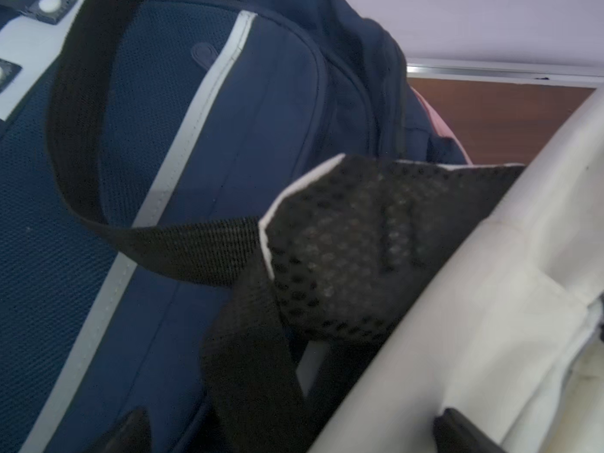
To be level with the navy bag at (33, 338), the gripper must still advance 2.6 cm.
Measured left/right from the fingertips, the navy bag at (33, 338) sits 10.4 cm left.
